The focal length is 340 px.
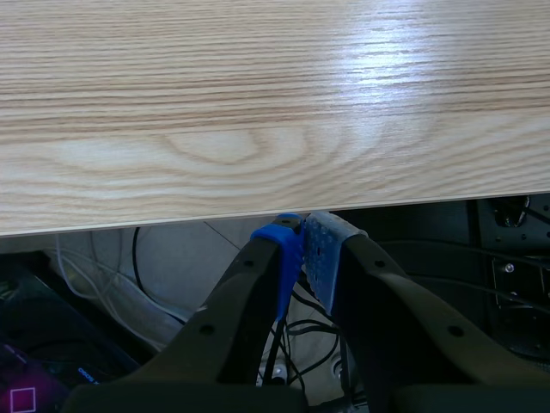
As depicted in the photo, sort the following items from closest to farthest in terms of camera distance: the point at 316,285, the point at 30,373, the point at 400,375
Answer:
the point at 400,375
the point at 316,285
the point at 30,373

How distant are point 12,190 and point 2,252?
34.05 inches

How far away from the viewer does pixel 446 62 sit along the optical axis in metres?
0.15

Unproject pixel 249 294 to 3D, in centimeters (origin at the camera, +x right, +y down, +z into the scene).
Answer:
(-0.7, 1.9, 8.0)

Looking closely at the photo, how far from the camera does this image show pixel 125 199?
0.13m

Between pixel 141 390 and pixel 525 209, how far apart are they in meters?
0.42

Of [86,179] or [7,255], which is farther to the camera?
[7,255]

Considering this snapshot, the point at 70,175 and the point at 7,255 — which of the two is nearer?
the point at 70,175

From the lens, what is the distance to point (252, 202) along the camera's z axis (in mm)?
137

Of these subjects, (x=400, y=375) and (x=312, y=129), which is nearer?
(x=400, y=375)

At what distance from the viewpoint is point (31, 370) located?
0.73 metres

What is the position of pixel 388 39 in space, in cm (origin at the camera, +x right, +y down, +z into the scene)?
(4.8, -7.5, 14.4)

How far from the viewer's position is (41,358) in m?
0.74

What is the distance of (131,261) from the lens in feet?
2.77

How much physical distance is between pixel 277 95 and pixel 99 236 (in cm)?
84.4

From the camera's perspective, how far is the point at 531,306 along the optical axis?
0.36m

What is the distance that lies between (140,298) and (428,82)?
846 millimetres

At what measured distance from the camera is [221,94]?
0.14 metres

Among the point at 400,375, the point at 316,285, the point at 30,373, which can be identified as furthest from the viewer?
the point at 30,373

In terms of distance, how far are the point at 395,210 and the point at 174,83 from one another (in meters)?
0.29

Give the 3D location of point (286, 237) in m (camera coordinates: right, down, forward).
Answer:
(0.003, 0.008, 0.110)

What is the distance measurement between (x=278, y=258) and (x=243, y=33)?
0.320 feet

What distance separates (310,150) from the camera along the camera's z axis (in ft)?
0.46
